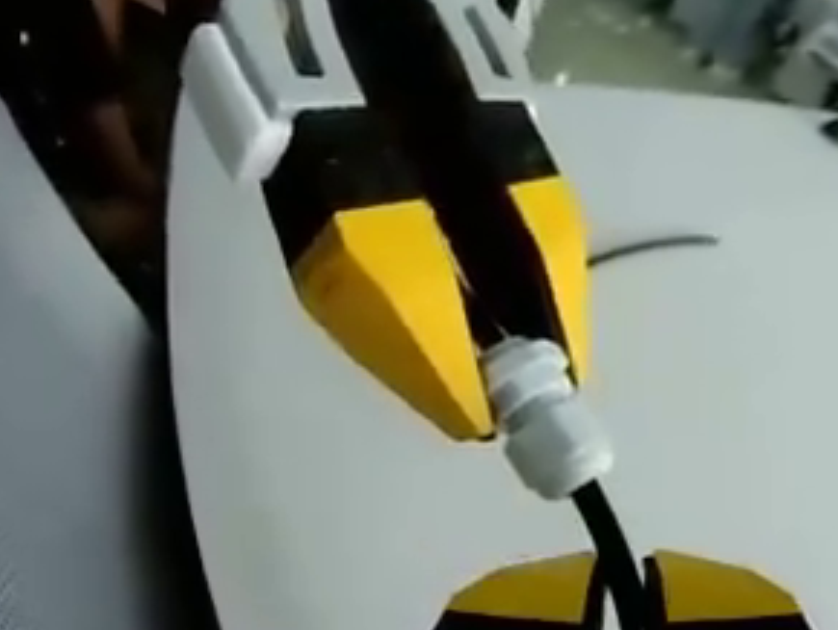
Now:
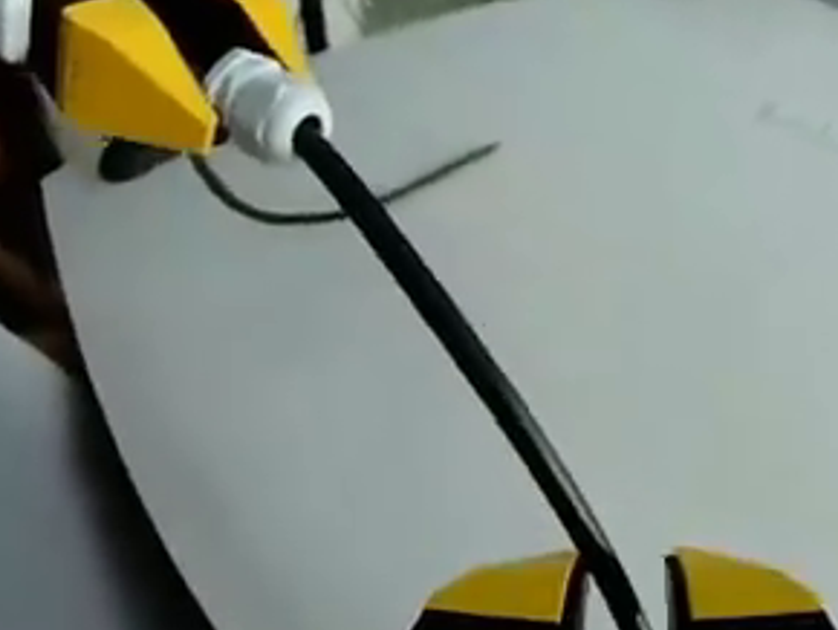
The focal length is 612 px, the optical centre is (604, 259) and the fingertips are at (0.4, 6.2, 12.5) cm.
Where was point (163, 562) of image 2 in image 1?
[191, 563]
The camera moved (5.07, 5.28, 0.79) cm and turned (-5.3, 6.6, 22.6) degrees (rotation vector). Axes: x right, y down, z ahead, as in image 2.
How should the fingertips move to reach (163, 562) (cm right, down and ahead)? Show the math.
In image 1: (191, 563)
Lens distortion: too large to triangulate
Estimated depth ≈ 19.9 cm
Right of the camera ≈ -20.1 cm
Down from the camera ≈ 13.8 cm
Offset = (right, down, depth) - fingertips = (-20.1, 13.8, 19.9) - (0.4, 6.2, 12.5) = (-20.5, 7.6, 7.4) cm
Would closing now pinch that exact spot? no
